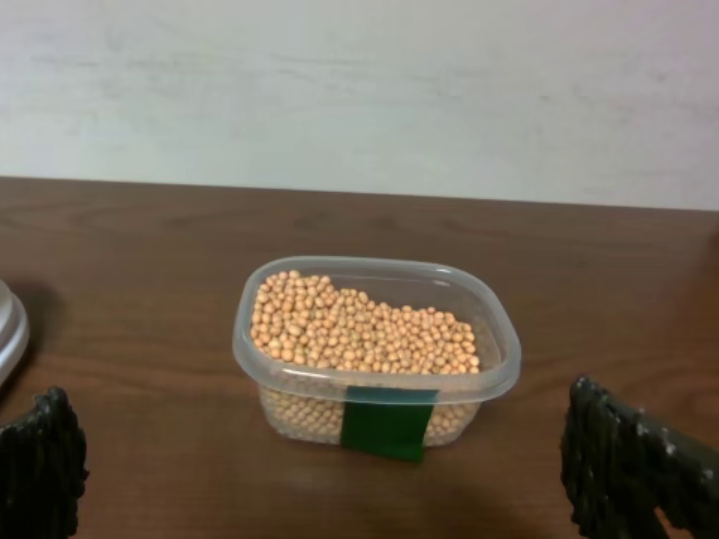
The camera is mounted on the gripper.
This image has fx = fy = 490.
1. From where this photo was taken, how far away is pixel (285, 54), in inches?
Around 21.2 inches
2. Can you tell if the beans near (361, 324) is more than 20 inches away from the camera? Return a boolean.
False
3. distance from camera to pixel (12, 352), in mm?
Around 292 millimeters
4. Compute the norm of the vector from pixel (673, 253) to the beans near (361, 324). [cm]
Around 46.6 centimeters
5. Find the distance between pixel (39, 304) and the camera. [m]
Around 0.369 meters
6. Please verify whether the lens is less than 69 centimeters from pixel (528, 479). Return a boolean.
True
